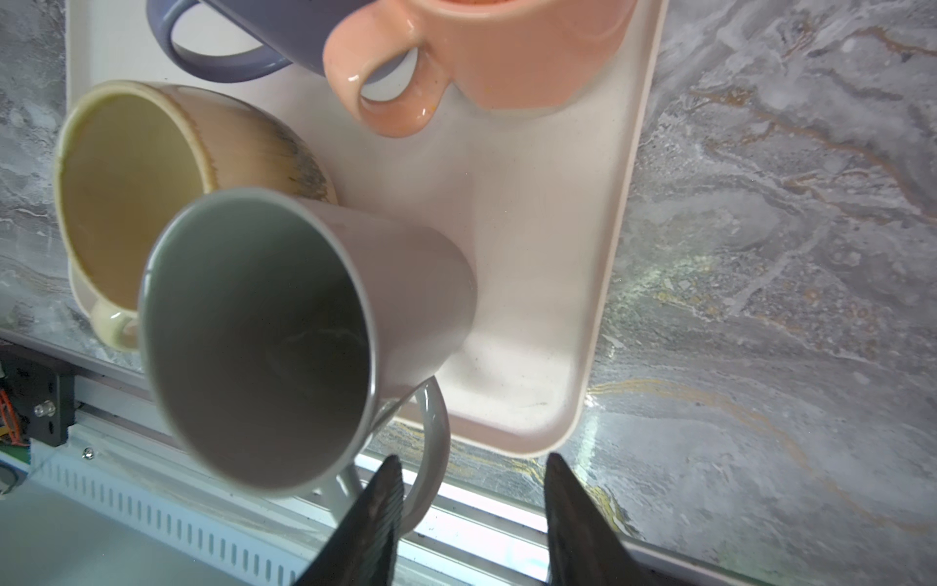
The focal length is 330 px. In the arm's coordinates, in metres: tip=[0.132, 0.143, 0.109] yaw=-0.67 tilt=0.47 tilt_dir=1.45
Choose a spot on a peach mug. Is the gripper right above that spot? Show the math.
Peach mug: at (482, 61)
Spot straight below the gripper: (510, 367)
Error right in the image ≈ 0.001 m
Error up in the image ≈ 0.117 m
Image right, in the arm's axes = (cos(yaw), sin(yaw)) = (cos(-0.67), sin(-0.67)) = (0.784, -0.621)
Image up, in the arm's axes = (-sin(yaw), cos(yaw)) = (0.621, 0.784)
Move = error right * image right + error up * image up = 0.001 * (0.784, -0.621) + 0.117 * (0.621, 0.784) = (0.073, 0.091) m
Target = tip + move = (0.132, 0.143) + (0.073, 0.091) = (0.205, 0.234) m
Distance to move = sqrt(0.073^2 + 0.091^2) = 0.117 m
Lined up (within 0.02 m)? 0.117 >= 0.02, so no
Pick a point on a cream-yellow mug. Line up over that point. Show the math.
Cream-yellow mug: at (132, 193)
Spot straight below the gripper: (510, 367)
Error right in the image ≈ -0.165 m
Error up in the image ≈ 0.086 m
Image right, in the arm's axes = (cos(yaw), sin(yaw)) = (cos(-0.67), sin(-0.67)) = (0.784, -0.621)
Image up, in the arm's axes = (-sin(yaw), cos(yaw)) = (0.621, 0.784)
Move = error right * image right + error up * image up = -0.165 * (0.784, -0.621) + 0.086 * (0.621, 0.784) = (-0.076, 0.170) m
Target = tip + move = (0.132, 0.143) + (-0.076, 0.170) = (0.056, 0.313) m
Distance to move = sqrt((-0.076)^2 + 0.170^2) = 0.186 m
Already lined up (within 0.02 m)? 0.186 >= 0.02, so no
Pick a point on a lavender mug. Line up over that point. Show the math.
Lavender mug: at (283, 31)
Spot straight below the gripper: (510, 367)
Error right in the image ≈ -0.084 m
Error up in the image ≈ 0.144 m
Image right, in the arm's axes = (cos(yaw), sin(yaw)) = (cos(-0.67), sin(-0.67)) = (0.784, -0.621)
Image up, in the arm's axes = (-sin(yaw), cos(yaw)) = (0.621, 0.784)
Move = error right * image right + error up * image up = -0.084 * (0.784, -0.621) + 0.144 * (0.621, 0.784) = (0.024, 0.165) m
Target = tip + move = (0.132, 0.143) + (0.024, 0.165) = (0.156, 0.308) m
Distance to move = sqrt(0.024^2 + 0.165^2) = 0.167 m
Already lined up (within 0.02 m)? 0.167 >= 0.02, so no
